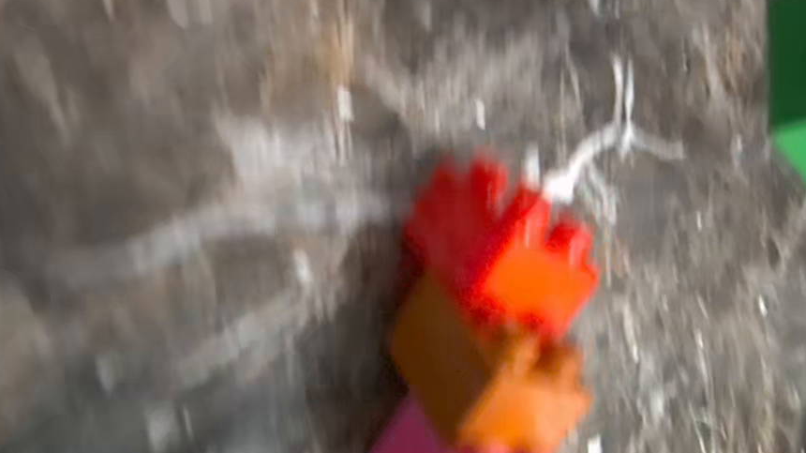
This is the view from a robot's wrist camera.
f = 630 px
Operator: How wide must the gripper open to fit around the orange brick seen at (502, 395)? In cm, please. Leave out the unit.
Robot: 2.5
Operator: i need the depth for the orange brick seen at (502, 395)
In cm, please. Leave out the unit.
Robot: 12.1
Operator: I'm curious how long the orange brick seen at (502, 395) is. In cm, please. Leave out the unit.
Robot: 4.4
